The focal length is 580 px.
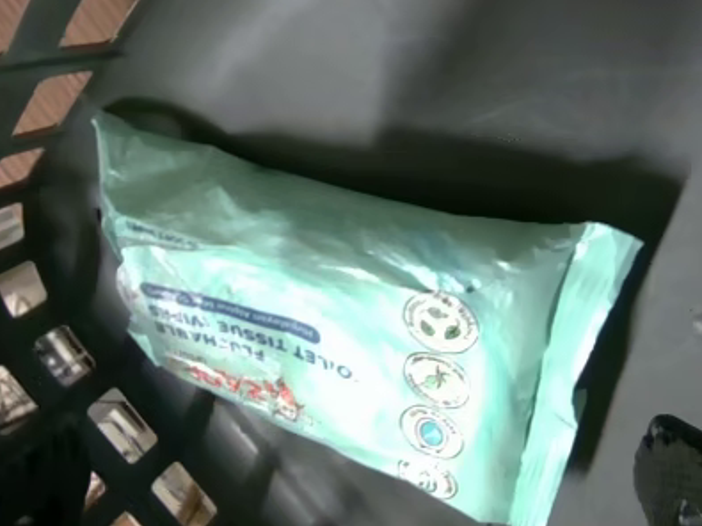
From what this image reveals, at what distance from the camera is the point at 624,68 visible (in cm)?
9.1

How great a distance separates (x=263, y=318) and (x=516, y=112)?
6.8cm

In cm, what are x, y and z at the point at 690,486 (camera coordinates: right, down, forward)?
(4.7, 3.1, 8.1)

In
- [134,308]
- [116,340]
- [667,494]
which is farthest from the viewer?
[116,340]

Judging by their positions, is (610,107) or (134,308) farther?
(134,308)

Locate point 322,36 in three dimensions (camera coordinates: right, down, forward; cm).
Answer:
(-0.6, -4.5, 11.3)

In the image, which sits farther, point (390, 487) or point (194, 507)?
point (194, 507)

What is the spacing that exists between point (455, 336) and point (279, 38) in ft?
0.229

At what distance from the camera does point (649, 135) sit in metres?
0.094

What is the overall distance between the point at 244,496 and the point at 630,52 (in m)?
0.198

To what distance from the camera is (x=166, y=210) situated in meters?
0.132

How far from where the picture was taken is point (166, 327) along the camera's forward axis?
0.150 metres

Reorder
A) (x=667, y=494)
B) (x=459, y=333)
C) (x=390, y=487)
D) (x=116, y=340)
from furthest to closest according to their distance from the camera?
(x=116, y=340) > (x=390, y=487) > (x=459, y=333) > (x=667, y=494)

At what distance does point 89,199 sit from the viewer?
0.180 metres

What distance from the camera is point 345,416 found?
0.437 feet

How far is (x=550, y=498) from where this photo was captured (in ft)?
0.383

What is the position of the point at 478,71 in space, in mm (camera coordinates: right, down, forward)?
(23, -35, 103)

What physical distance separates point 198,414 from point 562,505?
12.9 centimetres

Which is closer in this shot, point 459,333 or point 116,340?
point 459,333

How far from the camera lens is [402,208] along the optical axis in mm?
114

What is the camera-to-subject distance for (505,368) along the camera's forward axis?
0.108 meters

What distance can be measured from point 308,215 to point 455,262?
33mm

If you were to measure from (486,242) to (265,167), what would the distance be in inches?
2.36
